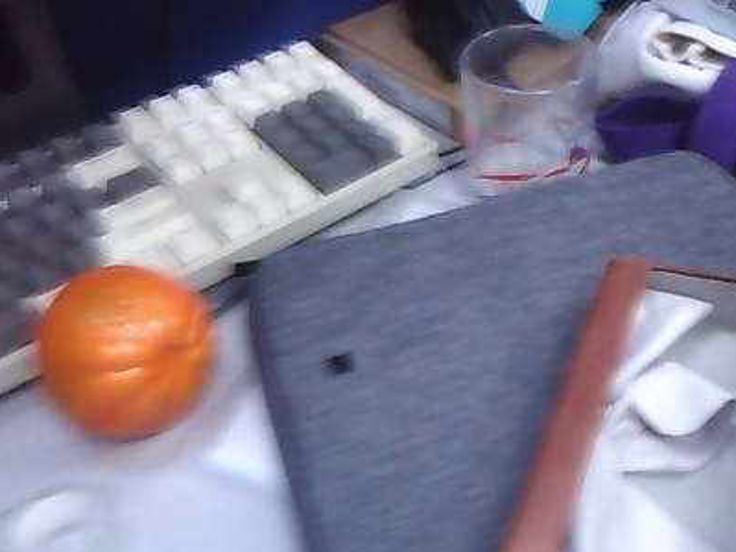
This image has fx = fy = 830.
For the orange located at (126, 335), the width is 7.1 cm.
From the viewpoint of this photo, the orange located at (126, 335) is 35.6 cm away.
